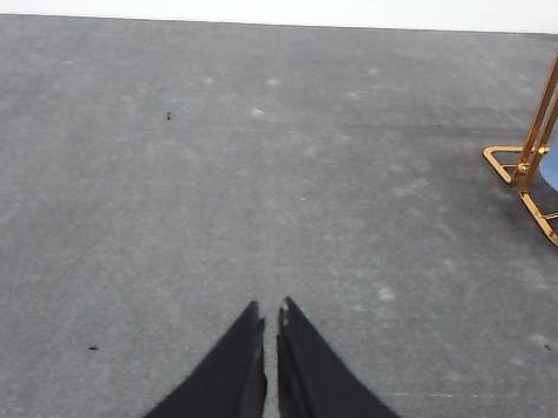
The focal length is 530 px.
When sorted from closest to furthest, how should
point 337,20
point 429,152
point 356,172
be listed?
point 356,172 → point 429,152 → point 337,20

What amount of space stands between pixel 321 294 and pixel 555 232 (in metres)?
0.166

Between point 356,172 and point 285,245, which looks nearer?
point 285,245

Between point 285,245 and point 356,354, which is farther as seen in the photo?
point 285,245

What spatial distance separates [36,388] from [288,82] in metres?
0.382

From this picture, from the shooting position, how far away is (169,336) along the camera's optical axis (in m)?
0.261

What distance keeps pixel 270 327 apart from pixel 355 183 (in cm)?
28.2

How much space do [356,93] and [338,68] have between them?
6.5 cm

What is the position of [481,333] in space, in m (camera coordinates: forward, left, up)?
(0.274, -0.102, -0.063)

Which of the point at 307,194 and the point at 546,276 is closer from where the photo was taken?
the point at 546,276

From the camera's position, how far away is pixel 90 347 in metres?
0.254

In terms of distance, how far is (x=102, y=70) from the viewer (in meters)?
0.535

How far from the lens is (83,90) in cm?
49.3

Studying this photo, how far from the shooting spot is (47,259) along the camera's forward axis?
0.992 ft

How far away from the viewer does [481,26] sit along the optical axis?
0.706 m

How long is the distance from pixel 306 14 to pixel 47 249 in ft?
1.647

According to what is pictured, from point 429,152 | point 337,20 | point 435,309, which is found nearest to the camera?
point 435,309

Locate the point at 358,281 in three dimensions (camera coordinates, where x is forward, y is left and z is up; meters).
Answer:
(0.300, -0.044, -0.041)

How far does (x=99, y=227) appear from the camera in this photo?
0.327m

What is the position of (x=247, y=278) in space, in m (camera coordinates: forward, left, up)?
(0.298, 0.017, -0.039)

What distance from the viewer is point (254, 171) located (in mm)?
391

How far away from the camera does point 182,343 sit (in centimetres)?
25.8

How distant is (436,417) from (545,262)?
0.139m
